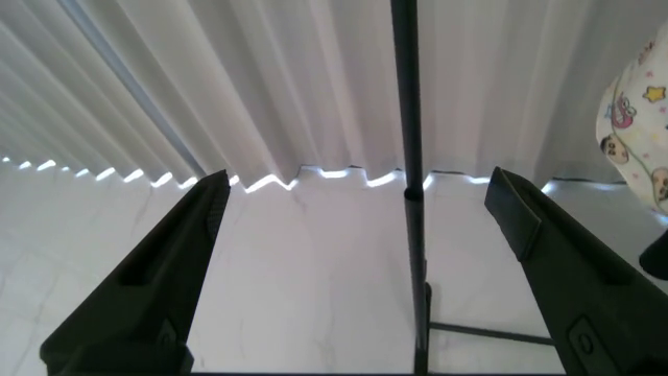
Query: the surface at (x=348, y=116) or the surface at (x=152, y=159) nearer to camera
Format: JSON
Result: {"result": "surface at (x=348, y=116)"}
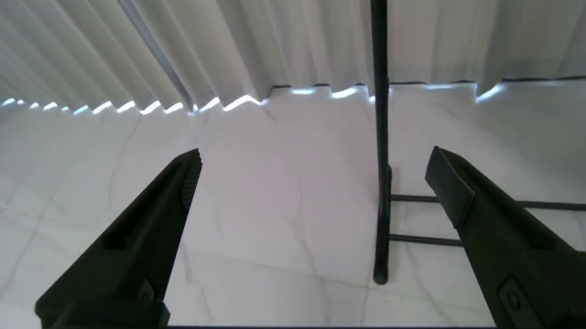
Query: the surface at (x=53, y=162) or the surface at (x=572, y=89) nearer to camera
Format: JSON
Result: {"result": "surface at (x=572, y=89)"}
